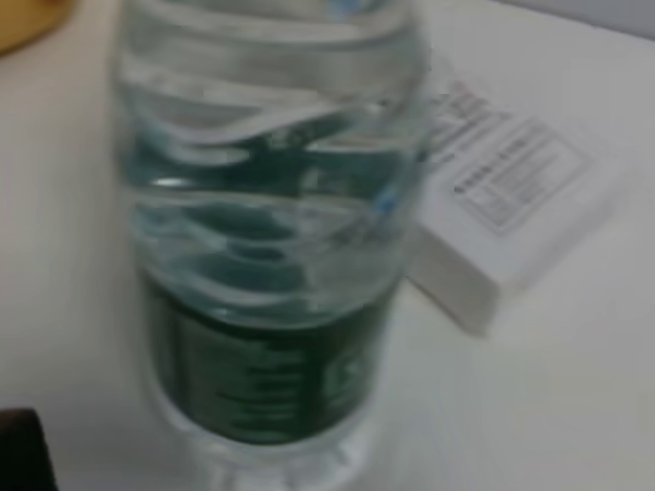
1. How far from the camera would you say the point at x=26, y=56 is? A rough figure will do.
about 32 cm
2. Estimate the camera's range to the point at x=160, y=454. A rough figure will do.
about 23 cm
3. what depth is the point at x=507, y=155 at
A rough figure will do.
about 27 cm
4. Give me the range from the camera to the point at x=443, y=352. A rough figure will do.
about 26 cm
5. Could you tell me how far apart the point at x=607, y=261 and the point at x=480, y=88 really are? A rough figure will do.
about 7 cm
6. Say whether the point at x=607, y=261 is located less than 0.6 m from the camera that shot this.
yes
